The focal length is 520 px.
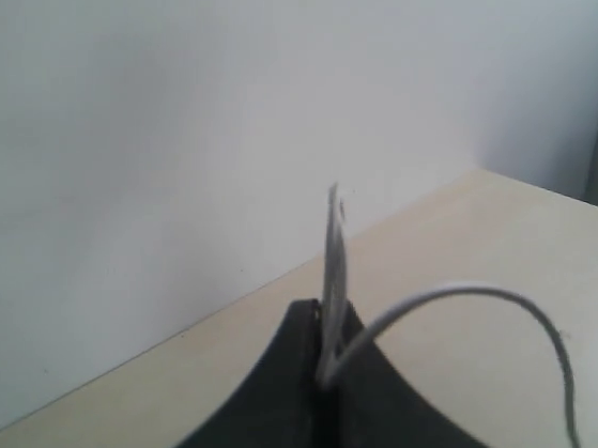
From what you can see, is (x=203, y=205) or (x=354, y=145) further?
(x=354, y=145)

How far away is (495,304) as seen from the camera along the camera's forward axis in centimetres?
69.9

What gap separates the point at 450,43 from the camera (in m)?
0.829

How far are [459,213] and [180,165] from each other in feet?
1.712

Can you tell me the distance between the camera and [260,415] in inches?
2.91

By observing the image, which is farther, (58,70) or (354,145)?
(354,145)

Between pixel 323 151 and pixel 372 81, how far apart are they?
0.125 m

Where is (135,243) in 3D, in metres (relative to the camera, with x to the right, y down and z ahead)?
(-0.183, 0.021, 0.600)

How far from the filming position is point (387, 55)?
2.443ft

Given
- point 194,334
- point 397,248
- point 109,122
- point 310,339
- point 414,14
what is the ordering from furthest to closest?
1. point 397,248
2. point 414,14
3. point 194,334
4. point 109,122
5. point 310,339

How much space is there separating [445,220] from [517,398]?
14.71 inches

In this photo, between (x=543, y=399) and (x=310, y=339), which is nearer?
(x=310, y=339)

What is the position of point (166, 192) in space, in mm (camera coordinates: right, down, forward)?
(-150, -35, 600)

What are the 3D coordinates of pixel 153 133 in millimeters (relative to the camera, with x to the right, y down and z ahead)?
(-154, -97, 561)

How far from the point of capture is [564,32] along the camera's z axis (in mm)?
1057

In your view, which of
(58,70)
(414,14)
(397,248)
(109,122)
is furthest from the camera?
(397,248)

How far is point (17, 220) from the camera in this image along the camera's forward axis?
1.671 feet

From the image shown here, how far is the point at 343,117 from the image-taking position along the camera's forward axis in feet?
2.415

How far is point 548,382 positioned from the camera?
584 mm

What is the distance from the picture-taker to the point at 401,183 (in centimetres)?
89.0

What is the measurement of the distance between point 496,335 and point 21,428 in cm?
54.6

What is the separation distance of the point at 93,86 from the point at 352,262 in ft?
1.478

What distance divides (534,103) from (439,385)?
0.742 m
